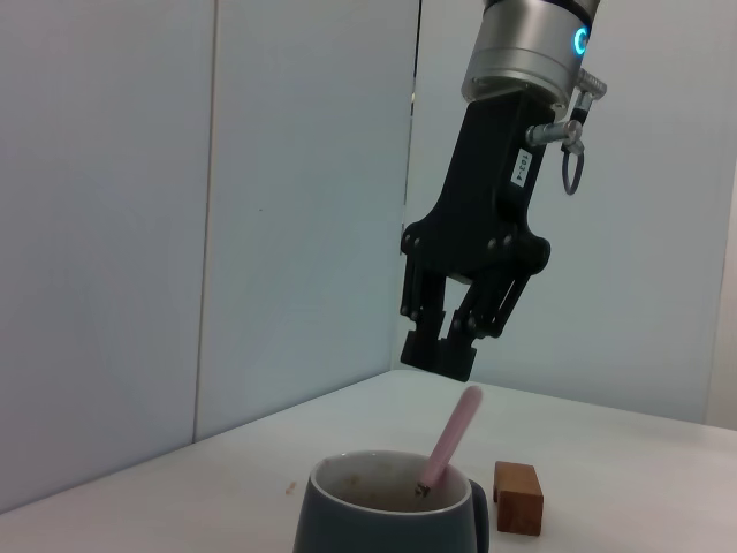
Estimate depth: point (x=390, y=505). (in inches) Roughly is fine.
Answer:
15 in
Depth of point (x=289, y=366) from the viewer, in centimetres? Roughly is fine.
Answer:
76 cm
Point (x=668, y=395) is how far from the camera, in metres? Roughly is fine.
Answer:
0.85 m
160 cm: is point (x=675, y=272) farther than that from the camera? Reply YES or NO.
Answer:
NO
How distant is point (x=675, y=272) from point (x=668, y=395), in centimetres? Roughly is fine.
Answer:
15 cm
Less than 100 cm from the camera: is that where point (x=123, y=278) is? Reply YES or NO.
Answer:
YES
